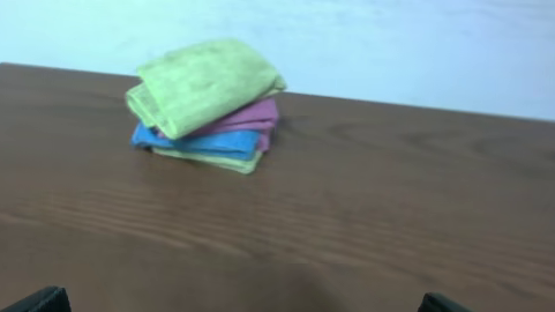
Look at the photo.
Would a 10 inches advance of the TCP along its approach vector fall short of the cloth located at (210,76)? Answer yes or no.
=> yes
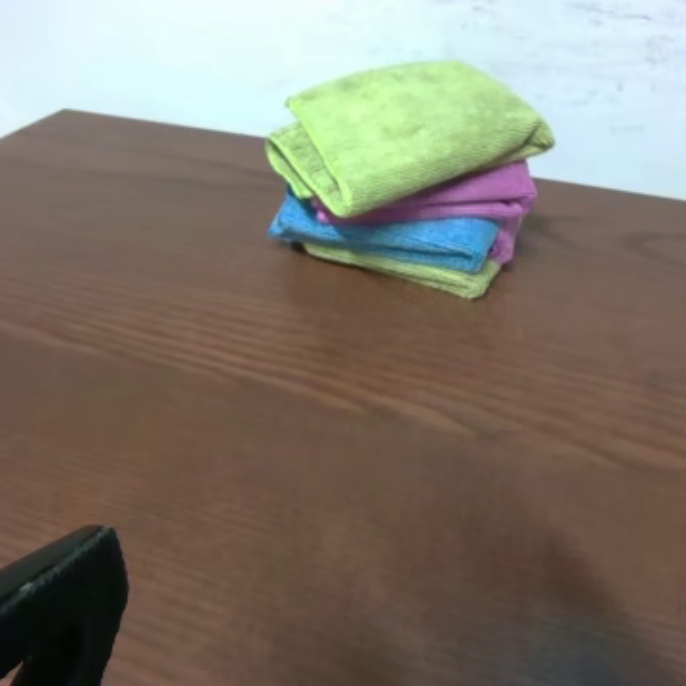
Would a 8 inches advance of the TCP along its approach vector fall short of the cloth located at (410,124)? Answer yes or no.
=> yes
